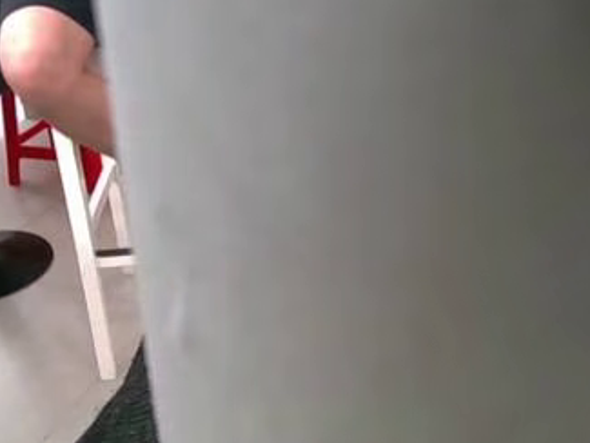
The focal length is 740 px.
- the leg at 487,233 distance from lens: 46 mm.
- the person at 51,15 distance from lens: 979 mm.
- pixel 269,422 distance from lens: 55 mm.
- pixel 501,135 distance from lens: 44 mm.
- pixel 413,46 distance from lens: 43 mm.
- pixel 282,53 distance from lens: 47 mm.
